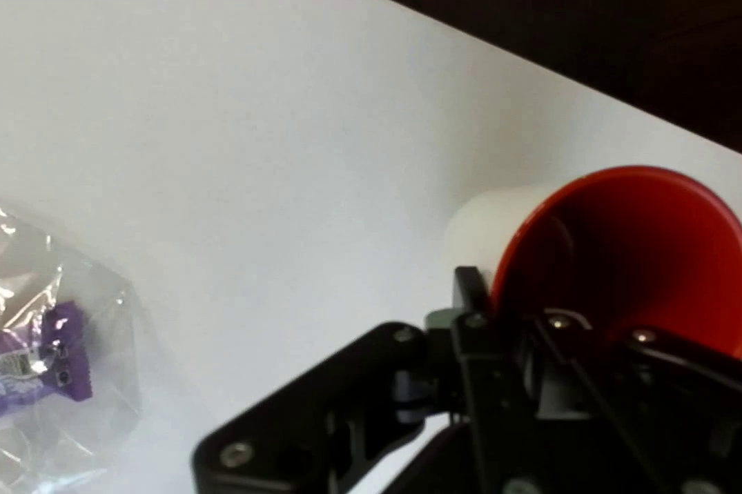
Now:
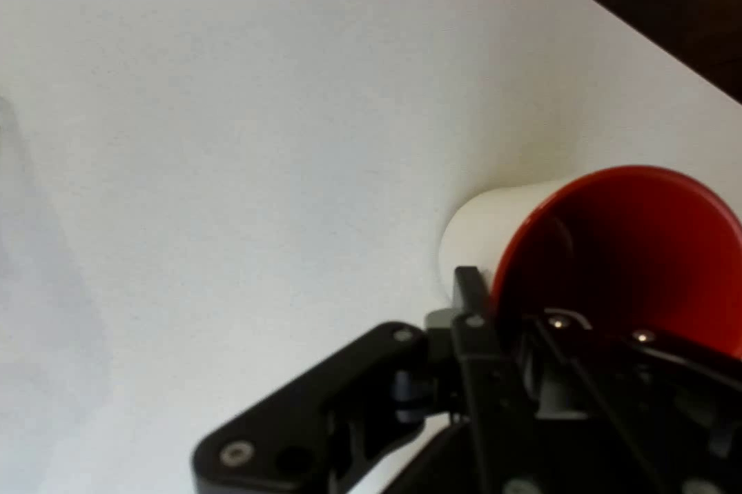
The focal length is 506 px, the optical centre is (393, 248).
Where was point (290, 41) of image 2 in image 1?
[347, 185]
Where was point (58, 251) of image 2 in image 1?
[182, 391]
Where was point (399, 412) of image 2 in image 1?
on the gripper
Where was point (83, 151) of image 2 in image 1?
[190, 308]
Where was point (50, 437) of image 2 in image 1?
out of view
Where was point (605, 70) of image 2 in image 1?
[622, 154]
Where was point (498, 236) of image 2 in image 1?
moved
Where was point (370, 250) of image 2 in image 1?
hidden
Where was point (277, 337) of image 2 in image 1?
hidden
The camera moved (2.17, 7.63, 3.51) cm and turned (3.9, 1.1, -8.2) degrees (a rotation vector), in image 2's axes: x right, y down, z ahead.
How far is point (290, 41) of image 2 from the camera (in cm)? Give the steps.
Match in image 1: (347, 185)
Lens distortion: small
With the camera's turn undone = (347, 185) rotated by (-3.9, -1.1, 8.2) degrees = (345, 213)
Disparity in y = 213 - 41 = 172 px
Pixels from centre = 213 - 248 = -35 px
Depth = (focal length × move down - pixels from centre × move ahead) / disparity = (506 × 7.63 - (-35) × 3.51) / 172 = (3860.78 - (-122.85)) / 172 = 3983.63 / 172 = 23.2 cm
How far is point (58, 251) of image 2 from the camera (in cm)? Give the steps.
Match in image 1: (182, 391)
Lens distortion: small
With the camera's turn undone = (182, 391) rotated by (-3.9, -1.1, 8.2) degrees = (145, 397)
Disparity in y = 397 - 251 = 146 px
Pixels from centre = 397 - 248 = 149 px
Depth = (focal length × move down - pixels from centre × move ahead) / disparity = (506 × 7.63 - 149 × 3.51) / 146 = (3860.78 - 522.99) / 146 = 3337.79 / 146 = 22.9 cm
